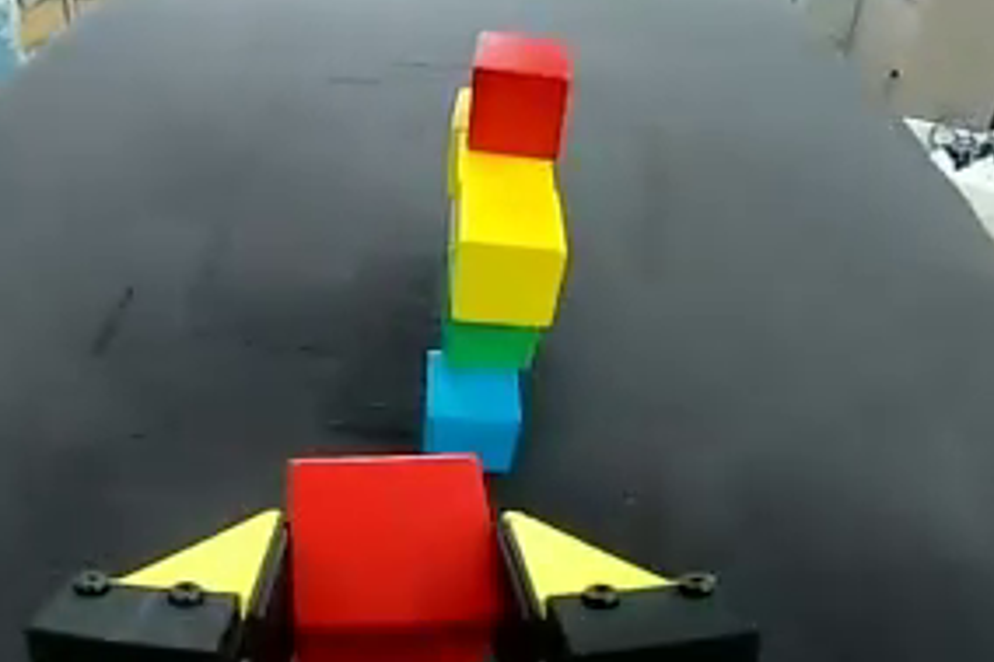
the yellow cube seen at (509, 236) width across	0.032 meters
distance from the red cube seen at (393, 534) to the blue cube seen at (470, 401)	0.132 meters
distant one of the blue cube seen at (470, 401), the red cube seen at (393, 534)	the blue cube
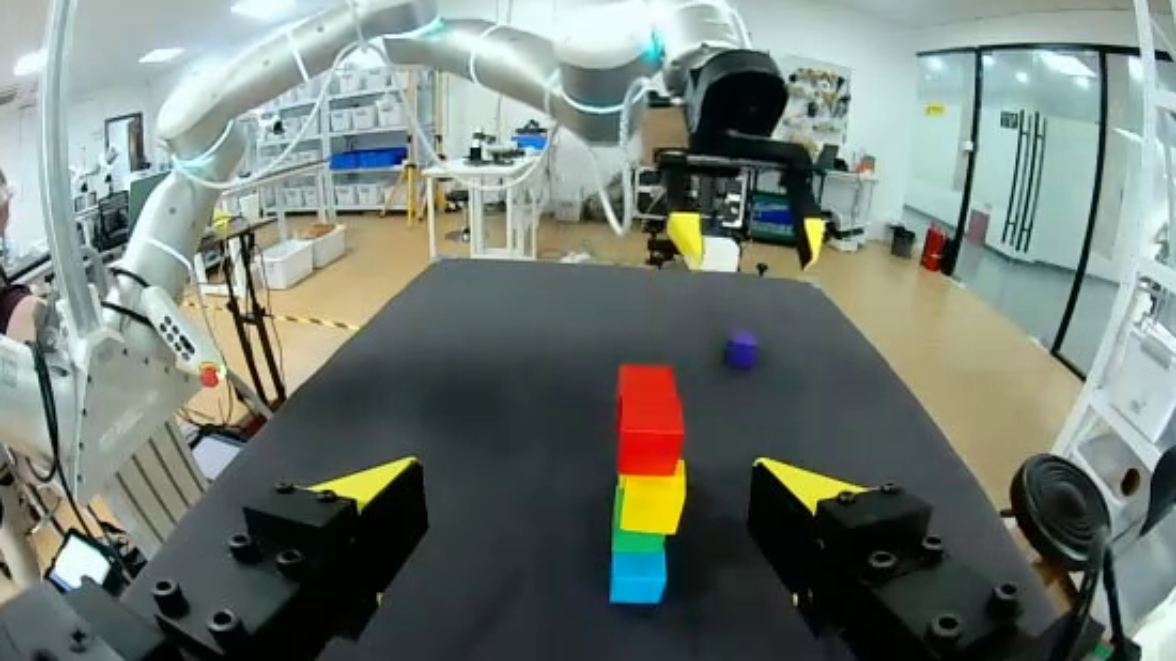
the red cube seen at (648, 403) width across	0.031 meters
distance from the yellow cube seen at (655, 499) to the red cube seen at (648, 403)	0.050 meters
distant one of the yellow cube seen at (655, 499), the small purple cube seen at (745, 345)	the small purple cube
